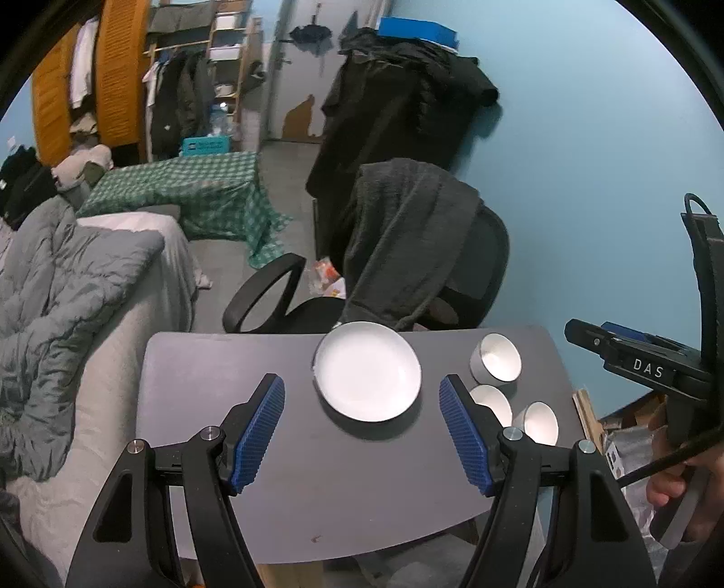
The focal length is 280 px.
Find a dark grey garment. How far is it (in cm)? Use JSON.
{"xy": [416, 213], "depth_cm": 57.6}
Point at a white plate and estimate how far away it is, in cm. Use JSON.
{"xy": [368, 374], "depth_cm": 43.4}
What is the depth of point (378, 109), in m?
0.775
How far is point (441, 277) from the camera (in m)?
0.636
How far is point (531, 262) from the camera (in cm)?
69.3
